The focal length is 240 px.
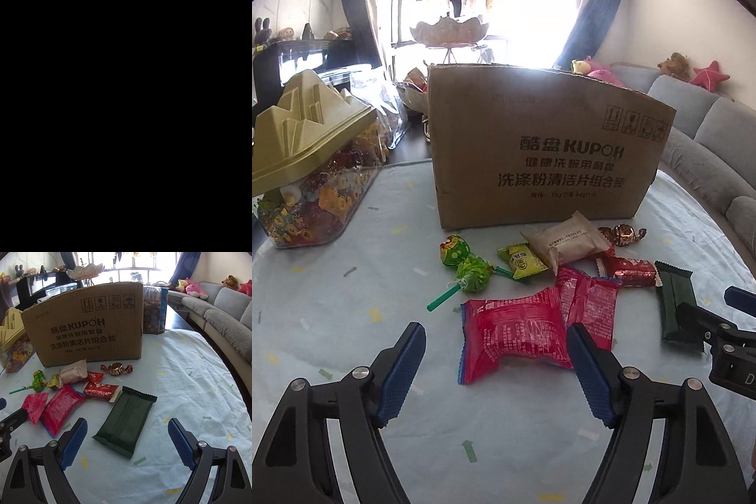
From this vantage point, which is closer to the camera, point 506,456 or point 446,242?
point 506,456

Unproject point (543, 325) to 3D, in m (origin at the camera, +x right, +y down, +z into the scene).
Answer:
(0.022, 0.041, 0.128)

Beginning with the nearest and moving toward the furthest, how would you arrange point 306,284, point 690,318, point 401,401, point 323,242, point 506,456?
point 401,401 < point 506,456 < point 690,318 < point 306,284 < point 323,242

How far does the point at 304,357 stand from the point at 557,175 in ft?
0.847

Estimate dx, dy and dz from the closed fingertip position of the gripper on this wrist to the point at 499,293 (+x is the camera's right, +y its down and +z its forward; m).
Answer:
(0.002, -0.010, 0.050)

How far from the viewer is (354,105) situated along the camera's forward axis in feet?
0.730

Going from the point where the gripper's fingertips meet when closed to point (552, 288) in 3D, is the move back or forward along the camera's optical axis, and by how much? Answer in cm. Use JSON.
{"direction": "forward", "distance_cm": 2.6}

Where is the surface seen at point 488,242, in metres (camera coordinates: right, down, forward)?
(-0.014, -0.009, 0.217)

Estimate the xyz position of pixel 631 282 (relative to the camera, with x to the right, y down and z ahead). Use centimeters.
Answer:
(11.0, 2.5, 18.2)

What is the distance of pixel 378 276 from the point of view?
180 mm

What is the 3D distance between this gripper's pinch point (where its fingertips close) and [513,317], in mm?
12

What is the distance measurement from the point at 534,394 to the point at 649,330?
10.7 centimetres

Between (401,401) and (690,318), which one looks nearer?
(401,401)

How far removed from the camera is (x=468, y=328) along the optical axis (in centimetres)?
14.6

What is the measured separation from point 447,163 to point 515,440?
0.195 m

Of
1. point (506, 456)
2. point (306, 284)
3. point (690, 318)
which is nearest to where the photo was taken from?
point (506, 456)

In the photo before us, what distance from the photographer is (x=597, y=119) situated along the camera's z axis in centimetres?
16.3

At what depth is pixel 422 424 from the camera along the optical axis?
0.106 metres

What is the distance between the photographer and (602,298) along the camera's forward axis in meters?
0.163

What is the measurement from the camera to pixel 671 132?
0.836m

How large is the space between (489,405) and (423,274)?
0.370 feet

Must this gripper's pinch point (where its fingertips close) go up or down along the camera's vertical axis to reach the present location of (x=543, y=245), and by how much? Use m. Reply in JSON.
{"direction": "up", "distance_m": 0.046}

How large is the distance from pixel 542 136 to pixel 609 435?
8.51 inches

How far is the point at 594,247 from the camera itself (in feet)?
0.626

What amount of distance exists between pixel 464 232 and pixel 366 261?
0.321ft

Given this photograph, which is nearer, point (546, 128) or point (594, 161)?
point (546, 128)

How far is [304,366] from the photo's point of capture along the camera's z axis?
0.114 m
